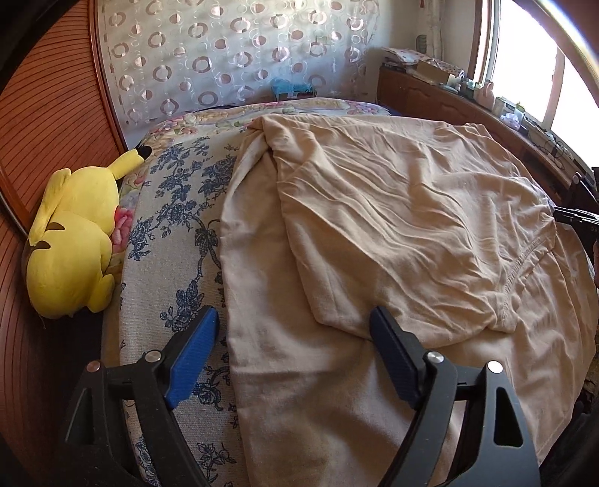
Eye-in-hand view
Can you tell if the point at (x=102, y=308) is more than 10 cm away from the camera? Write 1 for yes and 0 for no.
1
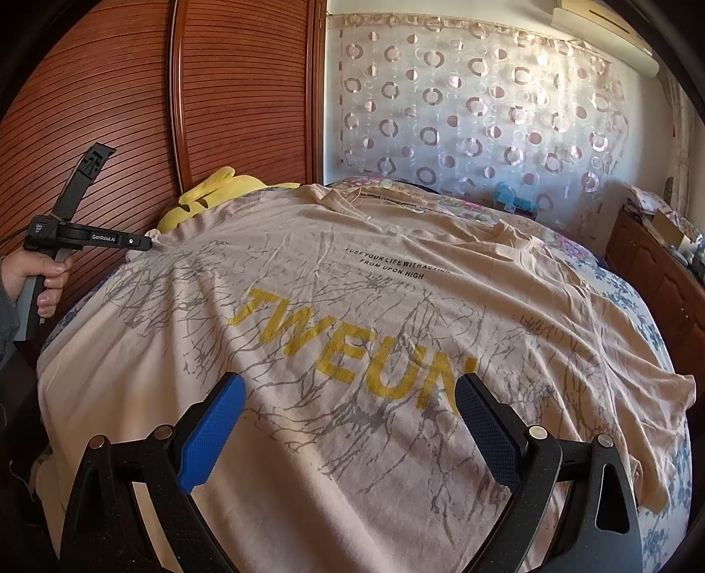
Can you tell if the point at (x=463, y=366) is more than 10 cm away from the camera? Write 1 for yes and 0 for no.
1
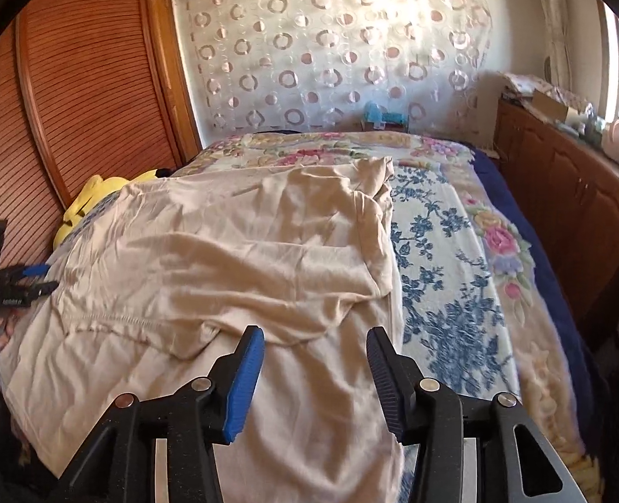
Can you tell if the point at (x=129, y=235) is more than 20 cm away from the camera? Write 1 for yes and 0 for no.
1
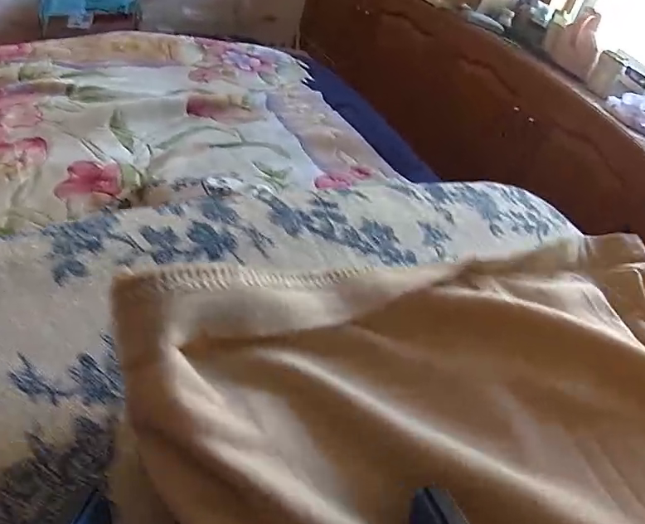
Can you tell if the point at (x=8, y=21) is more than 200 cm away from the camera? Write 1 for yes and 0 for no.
0
